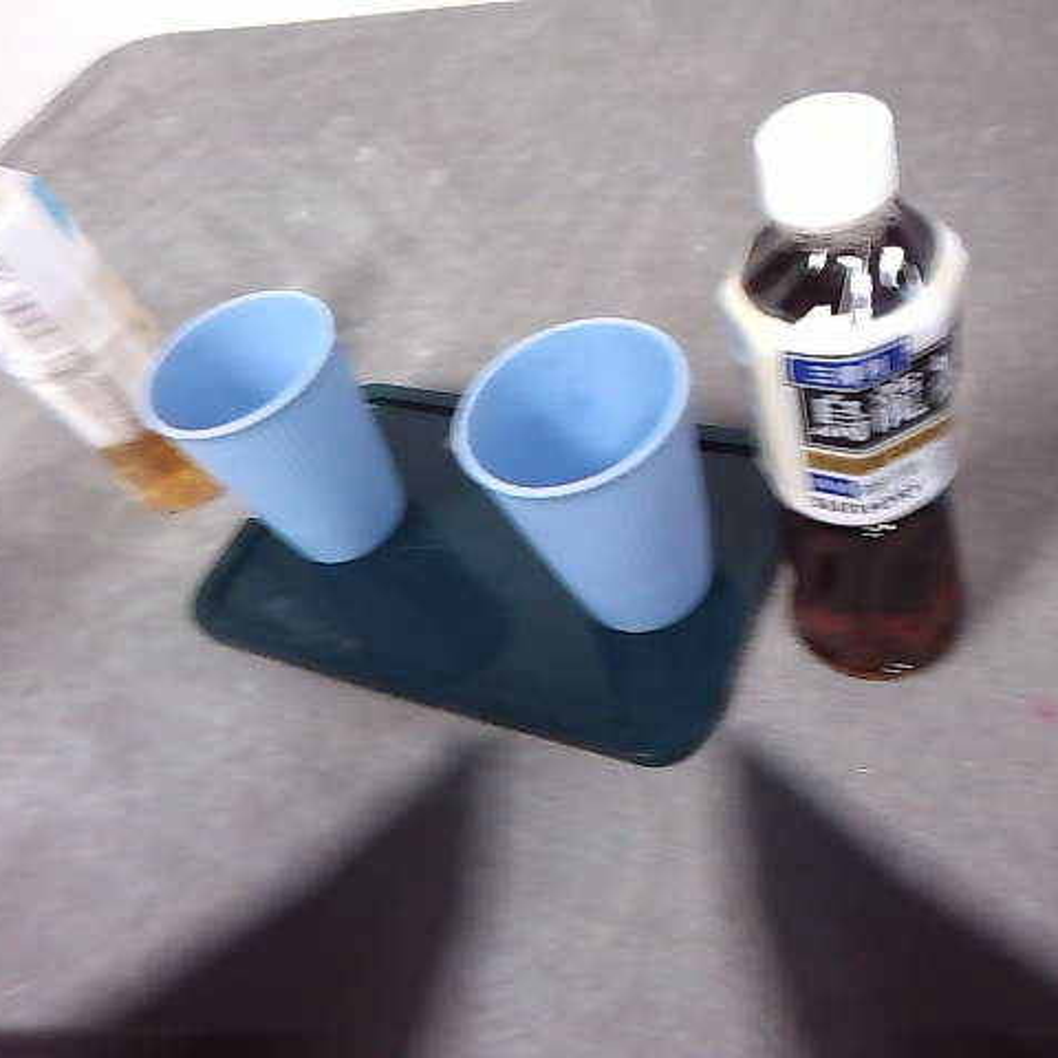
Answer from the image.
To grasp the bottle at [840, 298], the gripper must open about 5.2 centimetres.
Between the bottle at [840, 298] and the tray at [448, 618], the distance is 23.7 centimetres.
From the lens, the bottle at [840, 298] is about 23.8 centimetres away.
